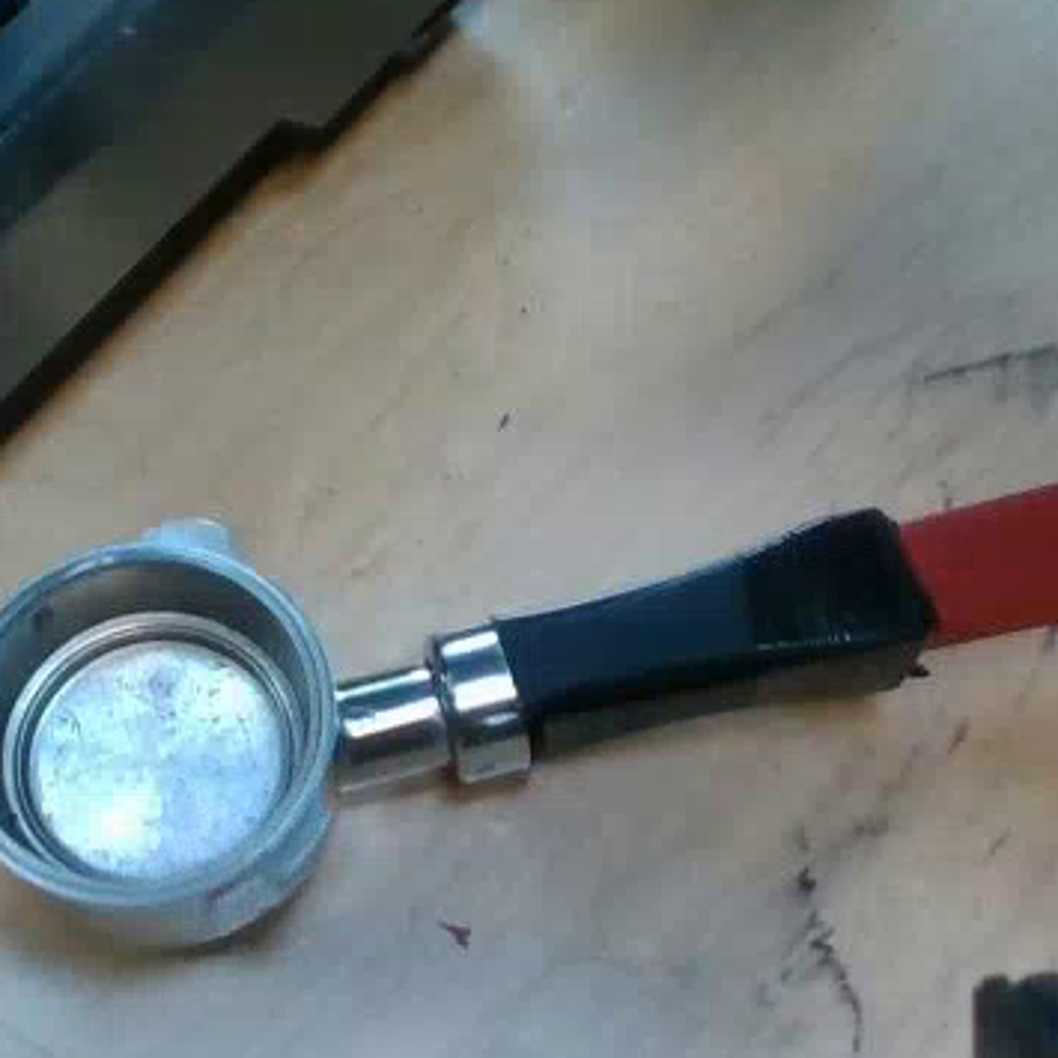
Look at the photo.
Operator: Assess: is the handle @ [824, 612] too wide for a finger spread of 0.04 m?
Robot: No.
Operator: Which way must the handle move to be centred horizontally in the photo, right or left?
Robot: Left.
